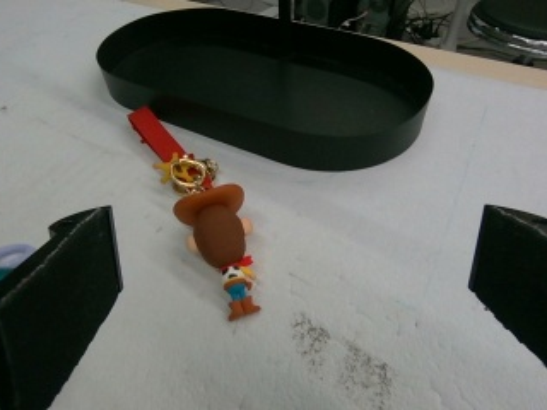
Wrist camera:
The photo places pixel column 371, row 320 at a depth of 18.3 centimeters.
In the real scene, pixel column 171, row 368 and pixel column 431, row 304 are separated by 12.9 centimeters, point to point.
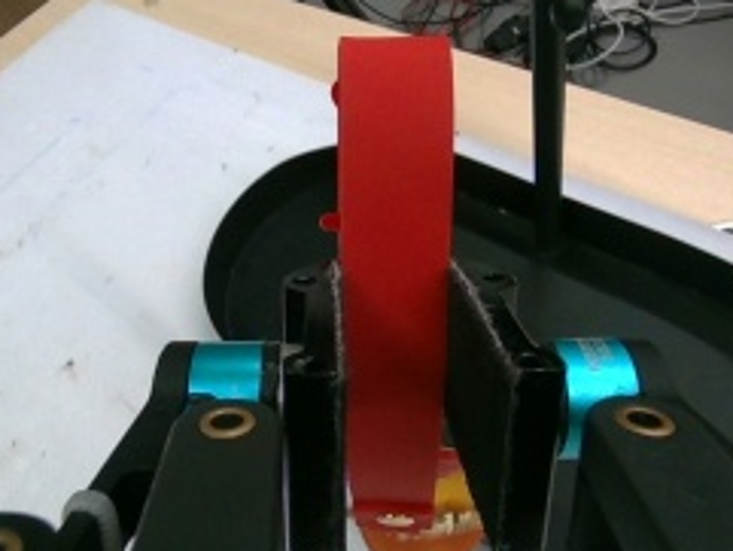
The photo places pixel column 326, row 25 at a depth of 50.4 centimeters.
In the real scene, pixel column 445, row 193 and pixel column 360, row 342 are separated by 2.8 centimeters, point to point.
